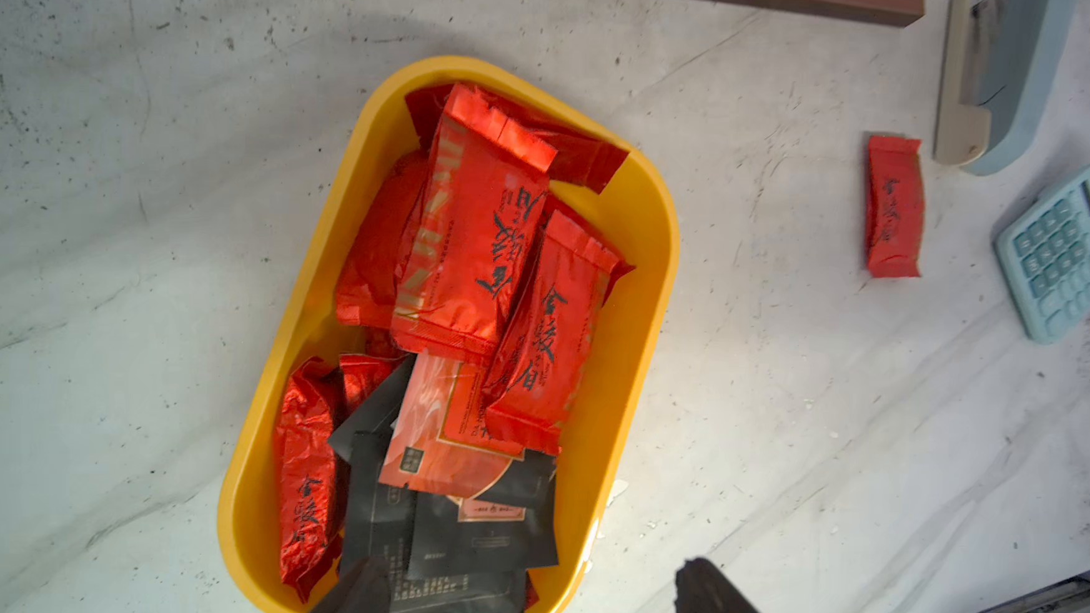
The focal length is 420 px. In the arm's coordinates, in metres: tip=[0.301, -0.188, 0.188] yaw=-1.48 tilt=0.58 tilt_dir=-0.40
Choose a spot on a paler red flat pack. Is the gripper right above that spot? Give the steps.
Paler red flat pack: at (444, 428)
Where the gripper would land: (471, 467)
Gap right in the image: about -0.013 m
Gap up in the image: about 0.018 m
Image right, in the arm's axes = (cos(yaw), sin(yaw)) = (cos(-1.48), sin(-1.48)) = (0.091, -0.996)
Image up, in the arm's axes = (-sin(yaw), cos(yaw)) = (0.996, 0.091)
Move = gap right * image right + gap up * image up = -0.013 * (0.091, -0.996) + 0.018 * (0.996, 0.091) = (0.017, 0.015) m
New position = tip + move = (0.301, -0.188) + (0.017, 0.015) = (0.318, -0.173) m
Distance to move = sqrt(0.017^2 + 0.015^2) = 0.023 m
Lined up (within 0.02 m)? 0.023 >= 0.02, so no
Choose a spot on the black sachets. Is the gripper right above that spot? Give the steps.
Black sachets: at (469, 543)
Where the gripper would land: (471, 467)
Gap right in the image: about -0.001 m
Gap up in the image: about -0.033 m
Image right, in the arm's axes = (cos(yaw), sin(yaw)) = (cos(-1.48), sin(-1.48)) = (0.091, -0.996)
Image up, in the arm's axes = (-sin(yaw), cos(yaw)) = (0.996, 0.091)
Move = gap right * image right + gap up * image up = -0.001 * (0.091, -0.996) + (-0.033) * (0.996, 0.091) = (-0.033, -0.002) m
New position = tip + move = (0.301, -0.188) + (-0.033, -0.002) = (0.268, -0.190) m
Distance to move = sqrt((-0.033)^2 + (-0.002)^2) = 0.033 m
Lined up (within 0.02 m)? 0.033 >= 0.02, so no
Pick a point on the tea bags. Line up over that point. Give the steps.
Tea bags: at (488, 247)
Where the gripper would land: (471, 467)
Gap right in the image: about 0.005 m
Gap up in the image: about 0.094 m
Image right, in the arm's axes = (cos(yaw), sin(yaw)) = (cos(-1.48), sin(-1.48)) = (0.091, -0.996)
Image up, in the arm's axes = (-sin(yaw), cos(yaw)) = (0.996, 0.091)
Move = gap right * image right + gap up * image up = 0.005 * (0.091, -0.996) + 0.094 * (0.996, 0.091) = (0.094, 0.004) m
New position = tip + move = (0.301, -0.188) + (0.094, 0.004) = (0.395, -0.184) m
Distance to move = sqrt(0.094^2 + 0.004^2) = 0.094 m
Lined up to begin with (within 0.02 m)? 0.094 >= 0.02, so no
